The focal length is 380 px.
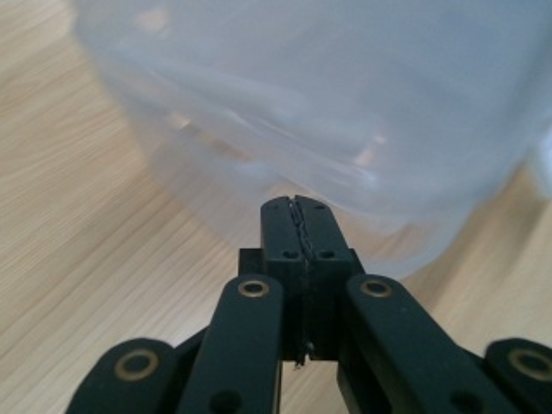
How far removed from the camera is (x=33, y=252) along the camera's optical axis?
0.23 metres

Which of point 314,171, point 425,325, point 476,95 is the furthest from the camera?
point 476,95

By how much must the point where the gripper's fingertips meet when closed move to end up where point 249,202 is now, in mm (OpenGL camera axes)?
(-22, 11, -149)

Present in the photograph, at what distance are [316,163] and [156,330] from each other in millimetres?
161

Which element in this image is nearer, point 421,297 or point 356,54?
point 421,297

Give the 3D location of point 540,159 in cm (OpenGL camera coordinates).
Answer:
(13.7, 2.5, -20.1)

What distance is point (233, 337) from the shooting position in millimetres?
60

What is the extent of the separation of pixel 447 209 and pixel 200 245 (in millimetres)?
175

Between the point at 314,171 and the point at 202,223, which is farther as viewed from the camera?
the point at 314,171

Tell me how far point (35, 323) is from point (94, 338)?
3.7cm

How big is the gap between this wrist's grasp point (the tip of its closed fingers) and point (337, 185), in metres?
0.17

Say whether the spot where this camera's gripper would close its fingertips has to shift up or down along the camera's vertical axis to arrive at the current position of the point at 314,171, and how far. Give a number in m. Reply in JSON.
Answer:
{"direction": "up", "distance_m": 0.034}

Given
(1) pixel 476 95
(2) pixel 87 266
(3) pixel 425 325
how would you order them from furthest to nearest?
(1) pixel 476 95, (2) pixel 87 266, (3) pixel 425 325

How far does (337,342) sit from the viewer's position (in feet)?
0.27

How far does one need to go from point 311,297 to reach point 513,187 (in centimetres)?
26.2

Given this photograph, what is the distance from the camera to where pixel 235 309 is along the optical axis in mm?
68

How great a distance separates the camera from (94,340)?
0.21 m

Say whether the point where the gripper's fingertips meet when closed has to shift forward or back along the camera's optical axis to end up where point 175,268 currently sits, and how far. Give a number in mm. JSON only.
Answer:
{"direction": "forward", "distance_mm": 121}

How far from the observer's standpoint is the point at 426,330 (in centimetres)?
6.2

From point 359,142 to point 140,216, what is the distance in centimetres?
17.4

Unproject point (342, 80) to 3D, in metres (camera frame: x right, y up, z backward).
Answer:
(0.057, 0.109, -0.326)

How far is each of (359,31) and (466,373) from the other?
359mm

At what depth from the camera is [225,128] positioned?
0.28 metres

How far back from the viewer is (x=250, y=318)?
65 millimetres

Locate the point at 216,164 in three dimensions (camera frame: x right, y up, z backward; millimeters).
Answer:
(-44, 31, -273)

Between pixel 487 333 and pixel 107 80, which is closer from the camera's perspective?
pixel 487 333

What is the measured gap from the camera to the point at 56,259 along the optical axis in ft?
0.75
